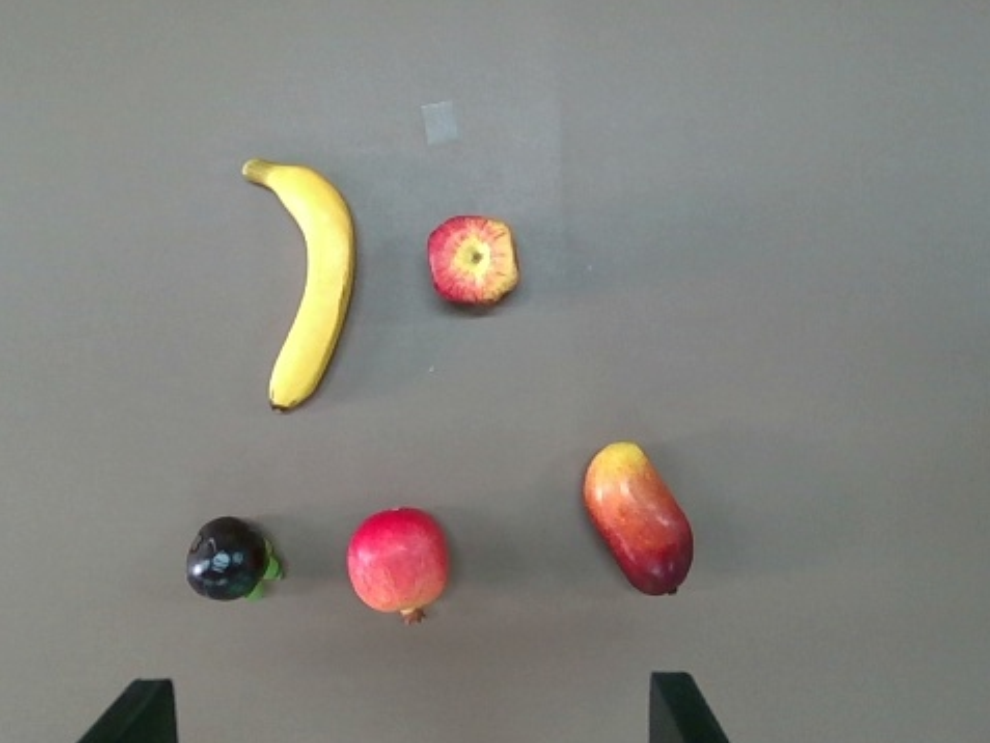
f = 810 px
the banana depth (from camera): 60.0 cm
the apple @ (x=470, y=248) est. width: 6.2 cm
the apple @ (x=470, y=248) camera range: 56.9 cm
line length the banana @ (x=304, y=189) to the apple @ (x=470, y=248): 13.7 cm
